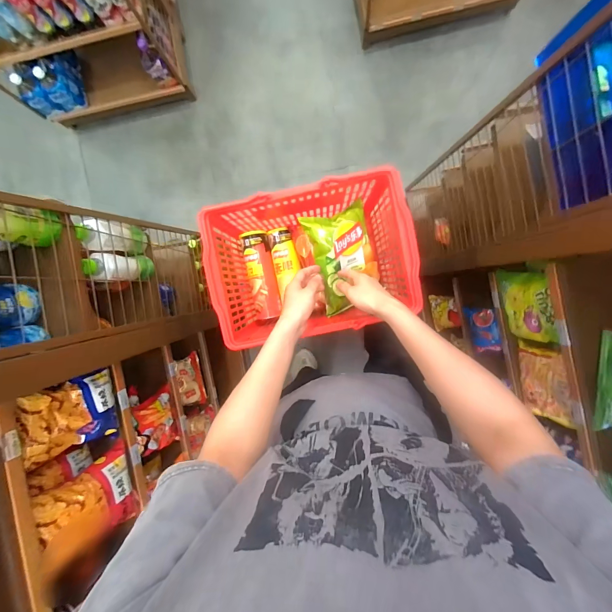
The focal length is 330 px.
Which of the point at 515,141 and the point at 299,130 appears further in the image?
the point at 299,130

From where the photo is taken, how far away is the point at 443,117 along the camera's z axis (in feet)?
4.425

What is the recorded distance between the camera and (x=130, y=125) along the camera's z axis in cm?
159.7

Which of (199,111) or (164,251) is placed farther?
(199,111)

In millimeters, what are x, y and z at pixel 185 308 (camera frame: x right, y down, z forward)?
(-376, 7, 1028)

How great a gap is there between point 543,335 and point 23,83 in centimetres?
208.4

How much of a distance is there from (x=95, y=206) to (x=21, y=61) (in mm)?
589

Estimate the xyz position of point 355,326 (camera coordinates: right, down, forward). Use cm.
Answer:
(9.9, 4.1, 65.5)

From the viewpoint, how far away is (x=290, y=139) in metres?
1.563

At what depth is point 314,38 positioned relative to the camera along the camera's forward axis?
1541 mm

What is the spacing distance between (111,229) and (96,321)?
0.687 feet

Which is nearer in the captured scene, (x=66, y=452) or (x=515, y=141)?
(x=515, y=141)

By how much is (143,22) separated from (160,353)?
1.190m

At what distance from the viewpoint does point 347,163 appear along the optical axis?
4.945ft

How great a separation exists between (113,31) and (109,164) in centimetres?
57.2

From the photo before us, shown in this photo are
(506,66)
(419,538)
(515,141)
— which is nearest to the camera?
(419,538)

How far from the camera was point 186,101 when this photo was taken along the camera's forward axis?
5.212ft

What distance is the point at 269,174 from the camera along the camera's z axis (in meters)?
1.587

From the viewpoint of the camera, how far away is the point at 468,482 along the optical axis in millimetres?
318

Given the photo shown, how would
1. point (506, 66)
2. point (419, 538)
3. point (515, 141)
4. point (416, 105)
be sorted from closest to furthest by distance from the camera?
point (419, 538), point (515, 141), point (506, 66), point (416, 105)

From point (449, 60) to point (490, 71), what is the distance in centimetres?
36.4

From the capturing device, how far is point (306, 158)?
1547 millimetres

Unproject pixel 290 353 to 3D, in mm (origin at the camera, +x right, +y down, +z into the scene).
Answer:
(-27, 82, 565)
